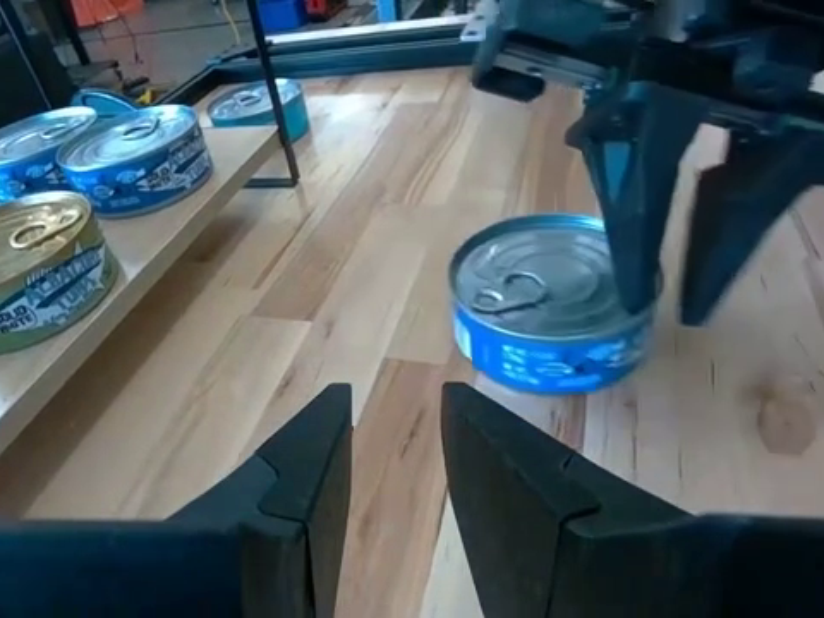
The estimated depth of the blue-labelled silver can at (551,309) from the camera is 21.6 centimeters.
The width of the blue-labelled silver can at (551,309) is 6.4 centimeters.
